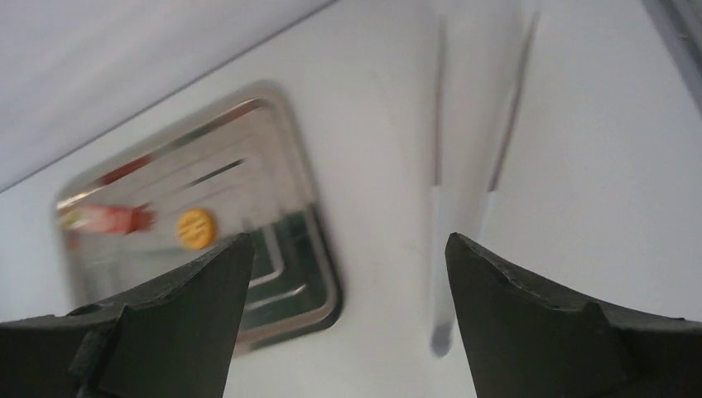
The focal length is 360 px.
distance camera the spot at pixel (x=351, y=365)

That's 0.340 metres.

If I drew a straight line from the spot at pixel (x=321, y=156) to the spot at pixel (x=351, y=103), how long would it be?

About 0.061 metres apart.

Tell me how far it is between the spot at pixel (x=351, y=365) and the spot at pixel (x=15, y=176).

Close to 0.517 metres.

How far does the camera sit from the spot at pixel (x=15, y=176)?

Depth: 0.481 metres.

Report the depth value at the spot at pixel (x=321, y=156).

It's 0.361 metres away.

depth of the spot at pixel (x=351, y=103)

About 0.356 metres from the camera.

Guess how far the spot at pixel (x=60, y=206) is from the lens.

Roughly 0.460 metres.

